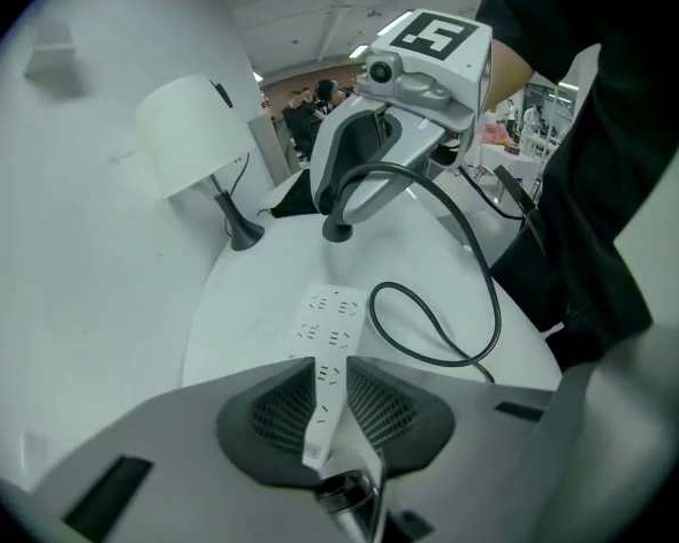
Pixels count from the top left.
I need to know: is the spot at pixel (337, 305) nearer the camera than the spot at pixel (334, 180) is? nope
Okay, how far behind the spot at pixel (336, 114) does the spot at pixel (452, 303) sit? 0.105 m
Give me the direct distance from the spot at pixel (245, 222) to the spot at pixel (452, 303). 0.454 m
